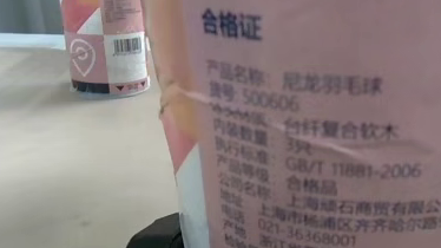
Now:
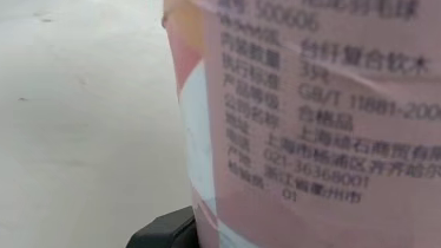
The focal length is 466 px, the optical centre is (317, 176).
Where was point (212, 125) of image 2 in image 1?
moved
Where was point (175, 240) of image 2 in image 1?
on the gripper
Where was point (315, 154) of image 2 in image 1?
moved
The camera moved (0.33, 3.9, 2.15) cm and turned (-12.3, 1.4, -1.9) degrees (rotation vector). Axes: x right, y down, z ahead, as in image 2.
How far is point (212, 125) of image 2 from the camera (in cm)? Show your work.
Same point in image 1: it moved, so can't triangulate
Depth ≈ 5.8 cm
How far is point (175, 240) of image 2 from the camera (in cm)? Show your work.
Same point in image 1: it moves with the camera, so can't triangulate
Depth ≈ 7.2 cm
